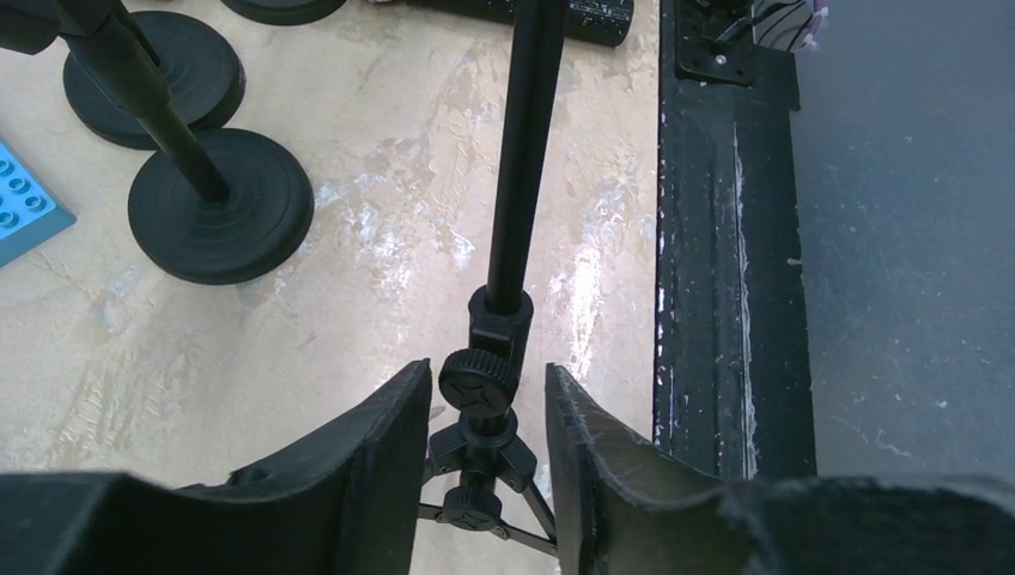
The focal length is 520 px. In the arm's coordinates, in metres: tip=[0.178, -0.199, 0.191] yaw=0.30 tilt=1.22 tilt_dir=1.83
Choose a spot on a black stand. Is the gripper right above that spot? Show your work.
Black stand: pixel (476, 448)
Where the gripper would land: (487, 376)
Error right in the image ≈ -0.001 m
Error up in the image ≈ -0.016 m
Image right, in the arm's axes = (cos(yaw), sin(yaw)) = (cos(0.30), sin(0.30)) = (0.955, 0.296)
Image up, in the arm's axes = (-sin(yaw), cos(yaw)) = (-0.296, 0.955)
Move = error right · image right + error up · image up = -0.001 · (0.955, 0.296) + (-0.016) · (-0.296, 0.955) = (0.004, -0.016) m
New position = tip + move = (0.178, -0.199) + (0.004, -0.016) = (0.182, -0.215) m
Distance to move = √(0.004² + (-0.016)²) = 0.016 m
Lined up (within 0.02 m)? 0.016 < 0.02, so yes
